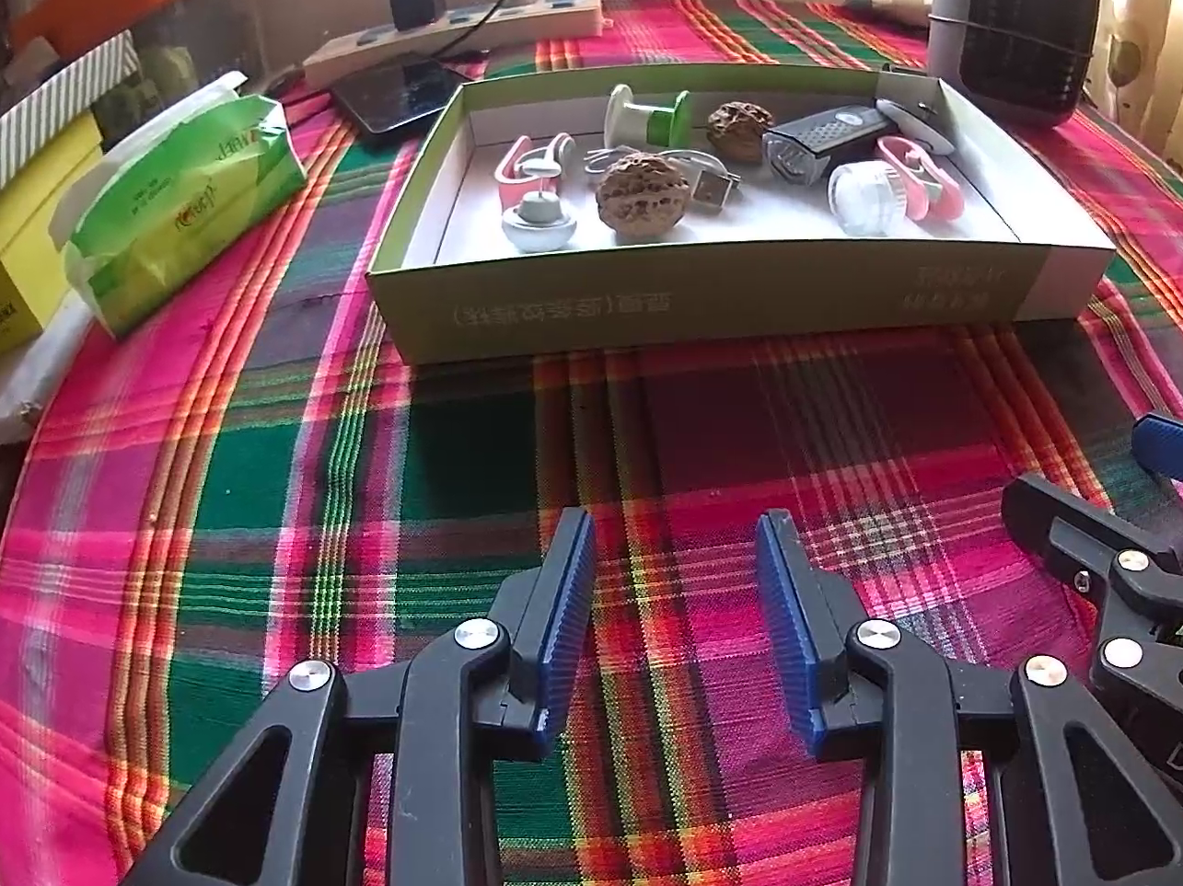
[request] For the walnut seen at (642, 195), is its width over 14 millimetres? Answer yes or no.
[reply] Yes.
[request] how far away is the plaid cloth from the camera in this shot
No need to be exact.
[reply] About 130 millimetres.
